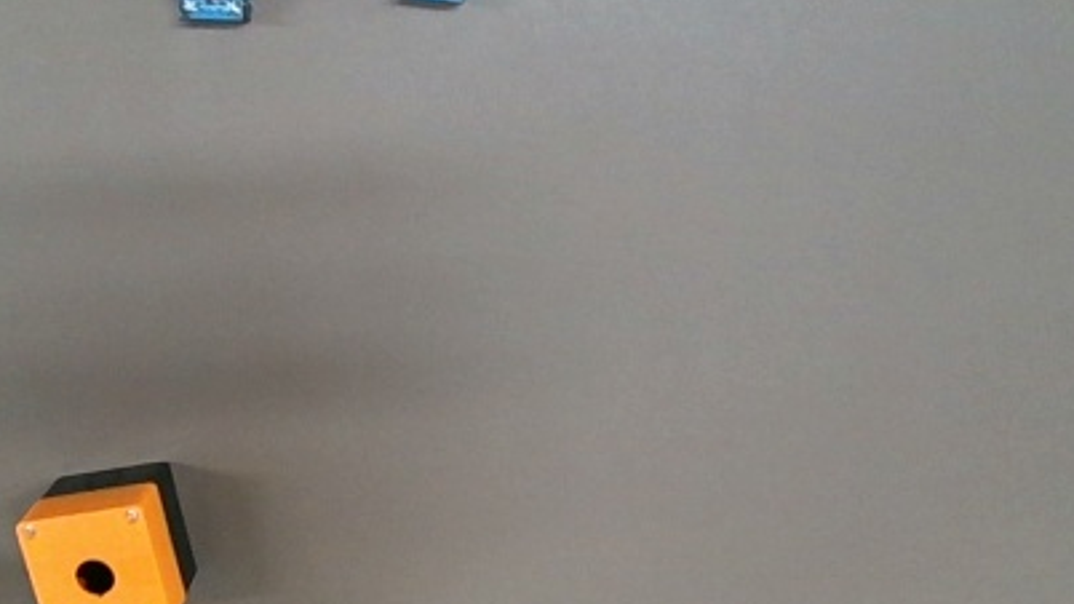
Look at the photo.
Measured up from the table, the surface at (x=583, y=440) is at 0.000 metres.
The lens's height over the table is 0.578 metres.
